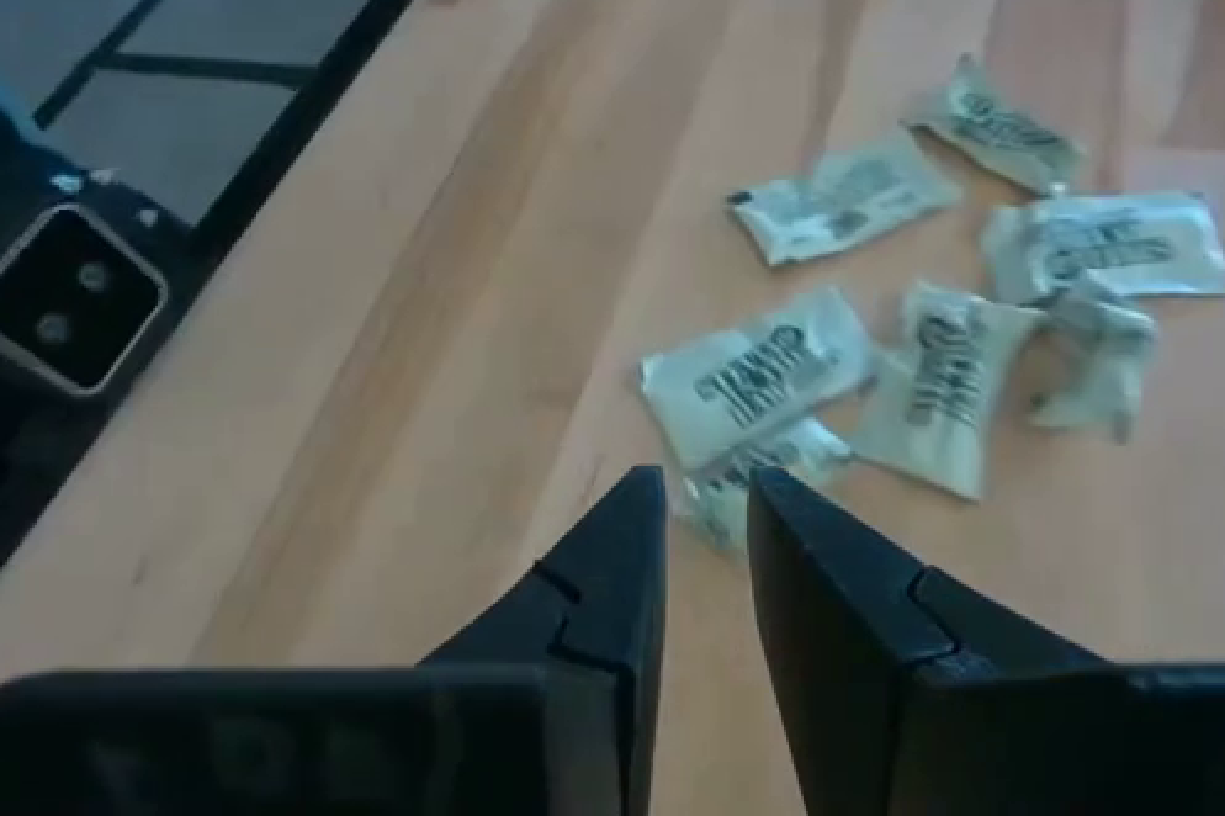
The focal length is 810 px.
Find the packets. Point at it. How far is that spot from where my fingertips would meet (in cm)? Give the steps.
Where the fingertips would meet: at (722, 509), depth ≈ 10.9 cm
Packets: at (945, 356), depth ≈ 20.4 cm
Forward = object depth − fingertip depth = 20.4 − 10.9 = 9.5 cm
Right of the fingertips ≈ 6.6 cm
Down from the fingertips ≈ -2.3 cm
Distance = √(forward² + right² + down²) = √(9.5² + 6.6² + (-2.3)²) = 11.8 cm
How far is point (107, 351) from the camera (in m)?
0.23
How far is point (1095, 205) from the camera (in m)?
0.23
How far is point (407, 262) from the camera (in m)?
0.26
